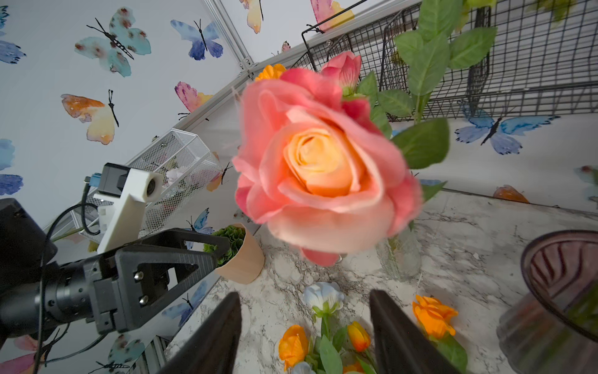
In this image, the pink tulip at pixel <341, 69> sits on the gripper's right.
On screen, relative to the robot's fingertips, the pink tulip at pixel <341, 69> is higher.
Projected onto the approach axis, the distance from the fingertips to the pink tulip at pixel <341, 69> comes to 0.295 meters.
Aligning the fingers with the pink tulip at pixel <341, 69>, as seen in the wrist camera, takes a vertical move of 0.093 meters up.
